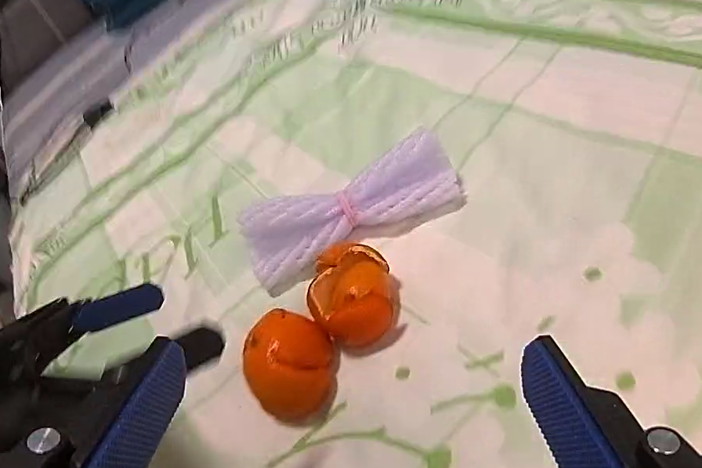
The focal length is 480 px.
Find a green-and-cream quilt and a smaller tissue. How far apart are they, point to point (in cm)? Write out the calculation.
Green-and-cream quilt: pixel (662, 105), depth ≈ 27.9 cm
Smaller tissue: pixel (414, 179), depth ≈ 31.8 cm
Offset in the image plane ≈ 18.0 cm
Depth offset = 31.8 − 27.9 = 3.9 cm
Distance = √(offset in the image plane² + depth offset²) = √(18.0² + 3.9²) = 18.4 cm
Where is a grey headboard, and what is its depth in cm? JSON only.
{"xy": [40, 16], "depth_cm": 150.7}
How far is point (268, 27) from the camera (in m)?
0.684
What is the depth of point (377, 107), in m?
0.429
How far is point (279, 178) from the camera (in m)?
0.417
